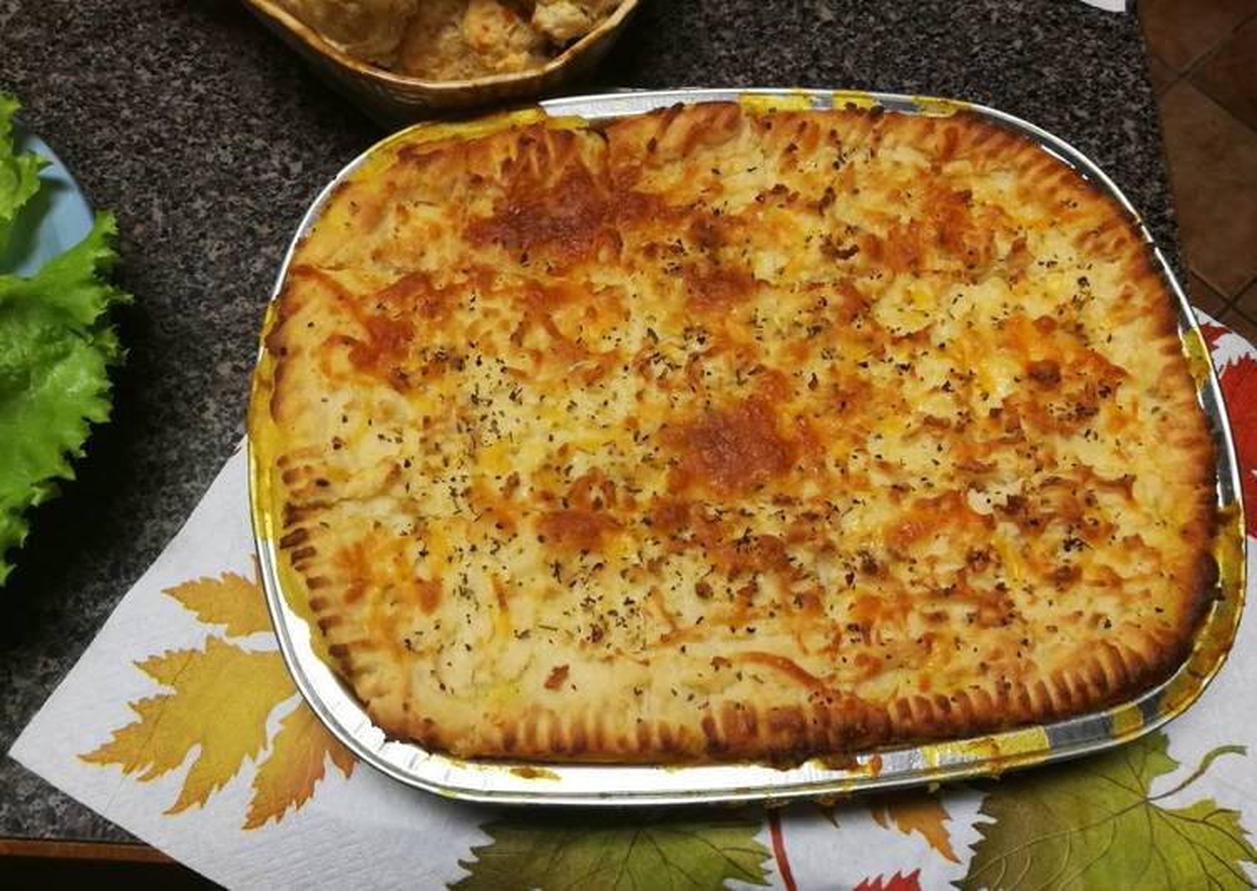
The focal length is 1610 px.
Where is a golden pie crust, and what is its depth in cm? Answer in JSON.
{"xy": [733, 439], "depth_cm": 52.2}
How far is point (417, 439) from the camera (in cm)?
52.1
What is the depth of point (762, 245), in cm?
54.5
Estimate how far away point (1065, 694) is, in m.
0.499
